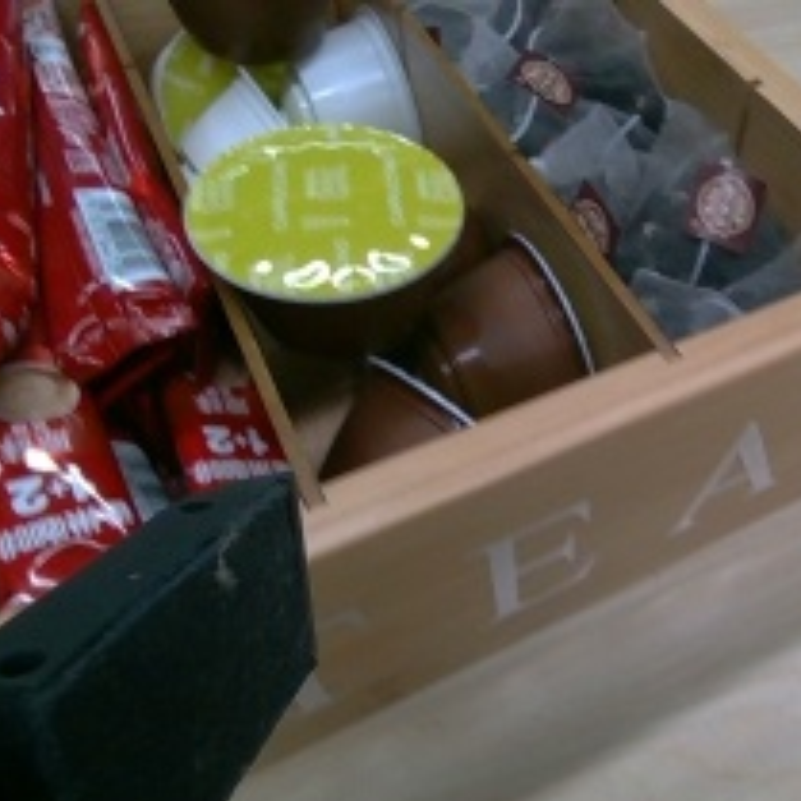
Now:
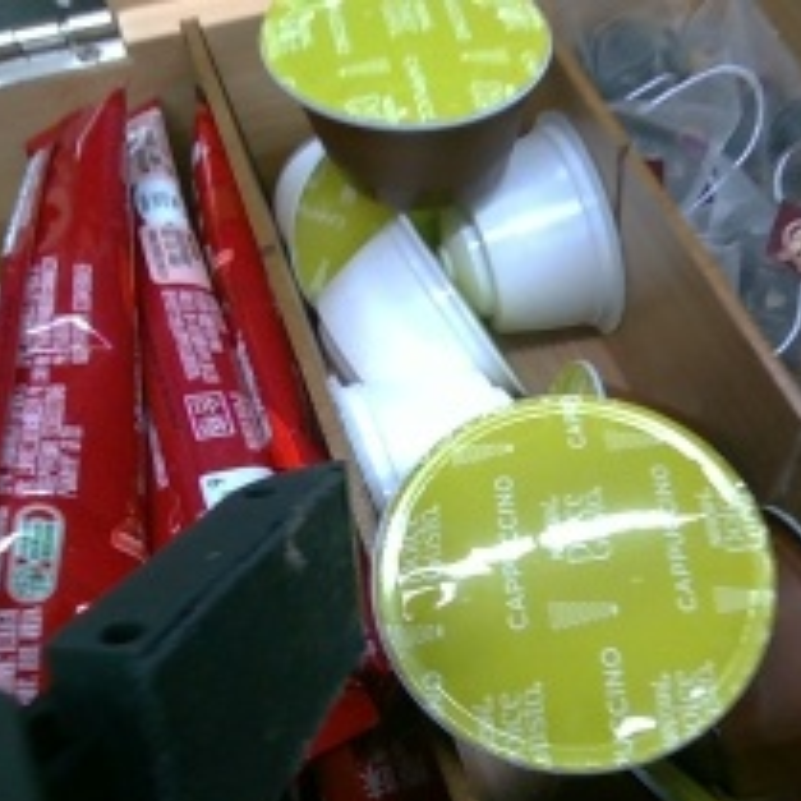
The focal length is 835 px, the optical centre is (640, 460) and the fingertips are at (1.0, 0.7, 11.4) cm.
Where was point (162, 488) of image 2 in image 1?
[47, 205]
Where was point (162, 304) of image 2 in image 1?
[49, 104]
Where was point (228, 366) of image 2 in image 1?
[99, 144]
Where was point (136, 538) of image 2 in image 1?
[26, 223]
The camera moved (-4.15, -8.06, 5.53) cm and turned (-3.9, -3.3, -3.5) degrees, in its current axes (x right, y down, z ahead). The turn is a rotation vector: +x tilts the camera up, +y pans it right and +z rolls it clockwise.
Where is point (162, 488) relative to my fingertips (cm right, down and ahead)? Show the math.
Match in image 1: (47, 205)
Lens distortion: small
With the camera's turn undone = (47, 205) rotated by (3.9, 3.3, 3.5) degrees = (121, 118)
Parallax in y = 118 - 488 = -370 px
Pixels from centre = 118 - 460 = -342 px
Depth = (focal length * move down - pixels from centre * move ahead) / parallax = (835 * (-8.06) - (-342) * 5.53) / (-370) = (-6730.1 - (-1891.26)) / (-370) = -4838.84 / (-370) = 13.1 cm
Right of the camera = (x - centre x) * depth / focal length = (162 - 640) * 13.1 / 835 = -7.5 cm
Down from the camera = (y - centre y) * depth / focal length = (488 - 460) * 13.1 / 835 = 0.4 cm
Offset = (right, down, depth) - fingertips = (-7.5, 0.4, 13.1) - (1.0, 0.7, 11.4) = (-8.5, -0.3, 1.7) cm
Is that point where the fingertips would close? no
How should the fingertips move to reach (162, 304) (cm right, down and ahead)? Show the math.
Match in image 1: (49, 104)
Lens distortion: small
With the camera's turn undone = (49, 104) rotated by (3.9, 3.3, 3.5) degrees = (125, 15)
Parallax in y = 15 - 304 = -289 px
Pixels from centre = 15 - 460 = -445 px
Depth = (focal length * move down - pixels from centre * move ahead) / parallax = (835 * (-8.06) - (-445) * 5.53) / (-289) = (-6730.1 - (-2460.85)) / (-289) = -4269.25 / (-289) = 14.8 cm
Right of the camera = (x - centre x) * depth / focal length = (162 - 640) * 14.8 / 835 = -8.5 cm
Down from the camera = (y - centre y) * depth / focal length = (304 - 460) * 14.8 / 835 = -2.8 cm
Offset = (right, down, depth) - fingertips = (-8.5, -2.8, 14.8) - (1.0, 0.7, 11.4) = (-9.5, -3.5, 3.4) cm
Is that point where the fingertips would close? no
